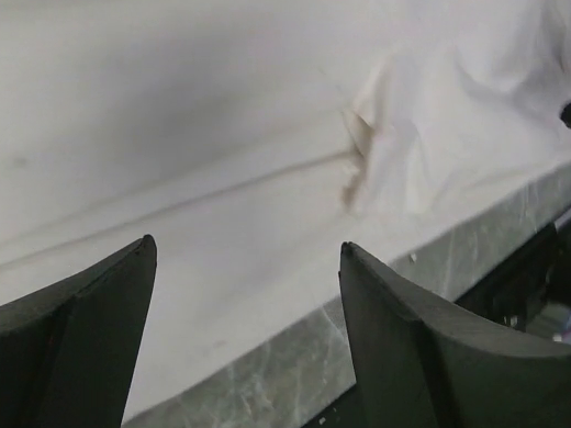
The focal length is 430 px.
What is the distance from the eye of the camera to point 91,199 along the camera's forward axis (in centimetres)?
21.3

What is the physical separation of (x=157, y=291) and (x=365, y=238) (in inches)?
6.14

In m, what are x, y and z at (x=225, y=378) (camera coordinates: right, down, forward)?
(-0.040, 0.110, 0.290)

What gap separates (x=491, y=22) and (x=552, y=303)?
301 millimetres

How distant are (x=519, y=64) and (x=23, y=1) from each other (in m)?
0.367

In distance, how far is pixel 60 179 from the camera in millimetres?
203

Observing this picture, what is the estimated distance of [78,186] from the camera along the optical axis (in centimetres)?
20.8

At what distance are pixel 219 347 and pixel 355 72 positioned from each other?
0.198 metres

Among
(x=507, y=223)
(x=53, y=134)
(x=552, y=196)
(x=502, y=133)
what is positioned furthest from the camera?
(x=552, y=196)

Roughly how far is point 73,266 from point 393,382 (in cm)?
18.4

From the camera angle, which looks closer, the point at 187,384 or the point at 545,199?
the point at 187,384

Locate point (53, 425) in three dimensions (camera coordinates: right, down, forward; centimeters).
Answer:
(-4.4, 4.0, 7.9)

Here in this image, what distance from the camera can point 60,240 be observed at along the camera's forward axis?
0.210m

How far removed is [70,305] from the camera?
8.6cm

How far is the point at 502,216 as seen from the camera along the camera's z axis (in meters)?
0.410

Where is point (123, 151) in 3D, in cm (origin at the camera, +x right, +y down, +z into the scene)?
(-8.3, -3.2, 21.5)

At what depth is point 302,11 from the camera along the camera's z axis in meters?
0.250

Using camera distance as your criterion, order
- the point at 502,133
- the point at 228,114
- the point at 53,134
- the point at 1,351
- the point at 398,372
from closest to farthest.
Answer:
the point at 1,351, the point at 398,372, the point at 53,134, the point at 228,114, the point at 502,133

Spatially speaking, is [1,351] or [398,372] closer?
[1,351]

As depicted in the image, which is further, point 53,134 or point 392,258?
point 392,258

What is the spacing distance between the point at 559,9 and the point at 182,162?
14.17 inches

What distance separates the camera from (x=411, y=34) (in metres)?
0.295

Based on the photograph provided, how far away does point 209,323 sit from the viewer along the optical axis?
271mm
